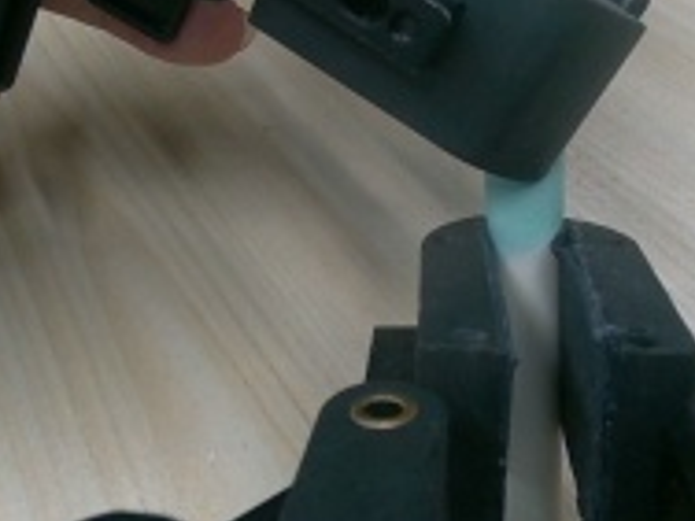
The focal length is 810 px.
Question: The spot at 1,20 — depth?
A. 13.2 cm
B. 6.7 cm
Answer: A. 13.2 cm

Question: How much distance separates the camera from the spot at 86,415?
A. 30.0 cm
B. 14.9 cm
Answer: B. 14.9 cm

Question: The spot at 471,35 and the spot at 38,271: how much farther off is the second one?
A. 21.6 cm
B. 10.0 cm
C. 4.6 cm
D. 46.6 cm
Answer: B. 10.0 cm

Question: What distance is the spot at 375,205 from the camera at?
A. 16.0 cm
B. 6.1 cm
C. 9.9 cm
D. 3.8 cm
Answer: A. 16.0 cm

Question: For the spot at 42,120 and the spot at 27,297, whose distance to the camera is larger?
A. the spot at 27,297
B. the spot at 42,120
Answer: B. the spot at 42,120

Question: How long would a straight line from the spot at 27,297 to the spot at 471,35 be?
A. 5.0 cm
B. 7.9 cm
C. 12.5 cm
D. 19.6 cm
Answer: C. 12.5 cm

